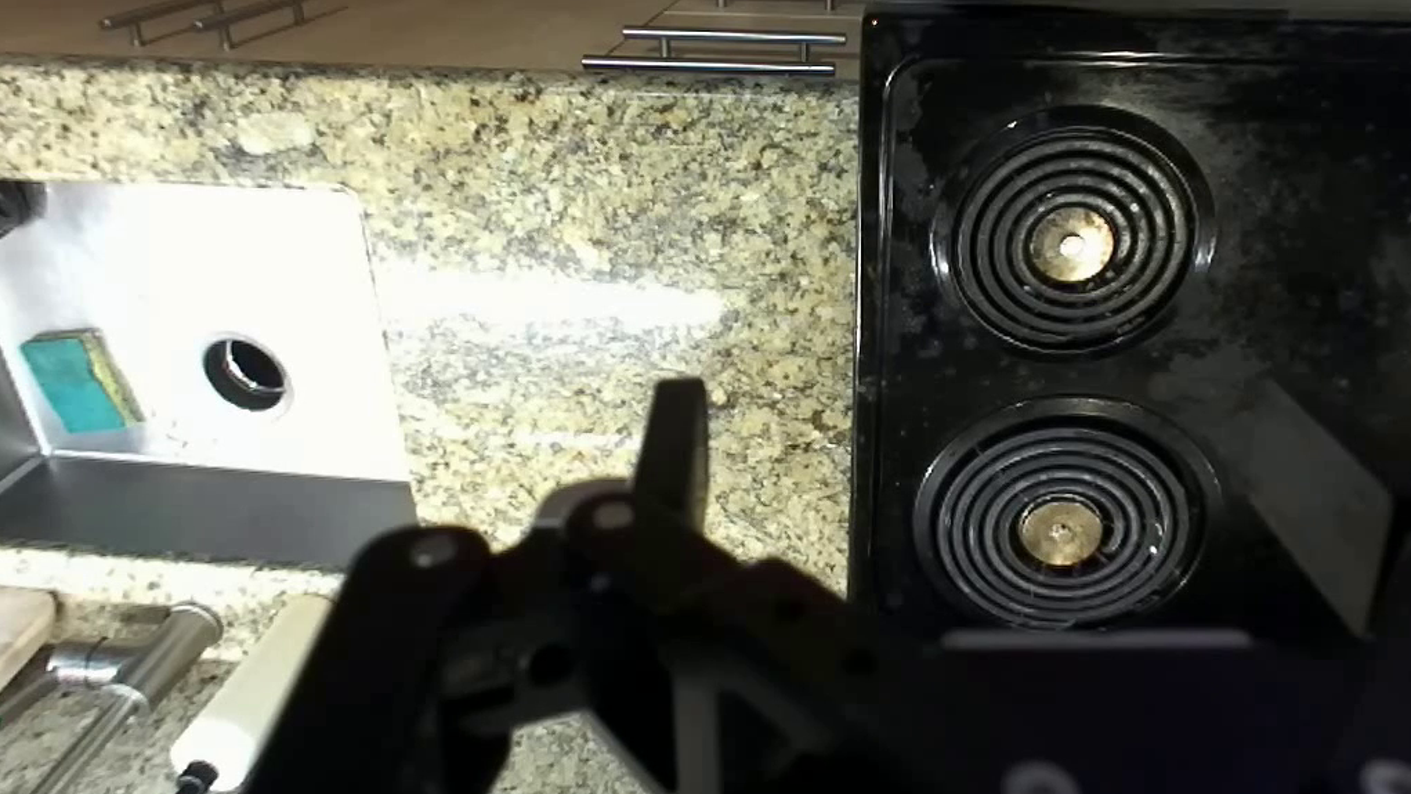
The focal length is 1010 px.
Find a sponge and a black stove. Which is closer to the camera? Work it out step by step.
Sponge: at (72, 379), depth ~ 105.3 cm
Black stove: at (1357, 206), depth ~ 67.1 cm
Compare the depths: 67.1 < 105.3
Closer: black stove
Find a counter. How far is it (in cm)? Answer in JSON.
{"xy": [597, 194], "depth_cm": 76.5}
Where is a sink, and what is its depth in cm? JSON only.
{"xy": [183, 288], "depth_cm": 100.4}
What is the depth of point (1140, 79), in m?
0.645
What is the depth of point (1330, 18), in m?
0.624
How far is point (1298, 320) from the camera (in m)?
0.712
